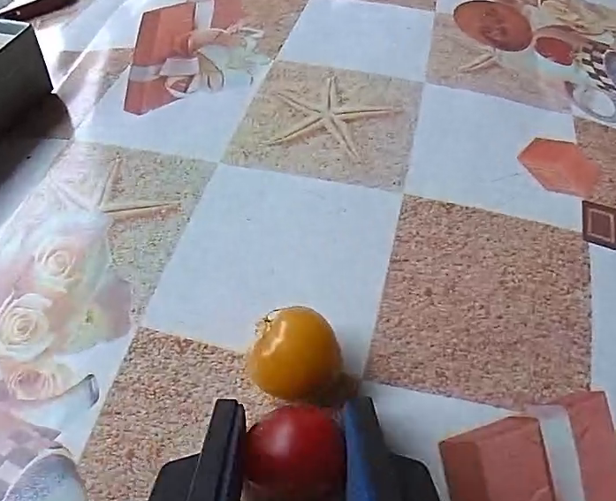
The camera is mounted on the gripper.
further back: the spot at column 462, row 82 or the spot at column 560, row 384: The spot at column 462, row 82.
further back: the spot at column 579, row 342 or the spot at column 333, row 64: The spot at column 333, row 64.
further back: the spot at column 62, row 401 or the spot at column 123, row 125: The spot at column 123, row 125.
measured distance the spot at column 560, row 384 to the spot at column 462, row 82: 13.2 centimetres.
